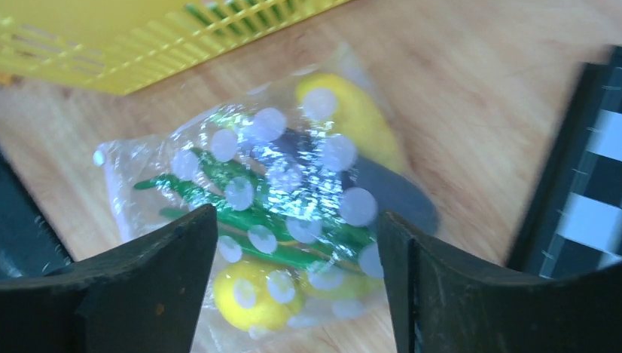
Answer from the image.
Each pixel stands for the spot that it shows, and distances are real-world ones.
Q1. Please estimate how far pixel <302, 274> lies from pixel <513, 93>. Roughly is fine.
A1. 10 in

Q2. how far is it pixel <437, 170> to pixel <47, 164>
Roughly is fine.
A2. 18 in

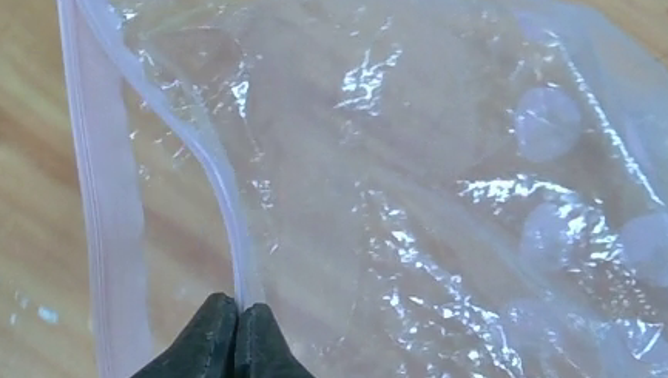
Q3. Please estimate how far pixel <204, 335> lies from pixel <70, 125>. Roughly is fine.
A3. 8 in

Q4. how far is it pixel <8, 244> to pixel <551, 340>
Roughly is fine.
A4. 9 in

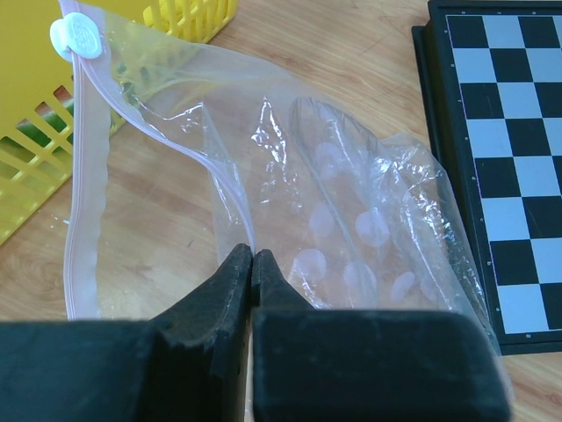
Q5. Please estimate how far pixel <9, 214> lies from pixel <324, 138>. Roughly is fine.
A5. 10 in

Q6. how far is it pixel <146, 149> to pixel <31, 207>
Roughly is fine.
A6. 4 in

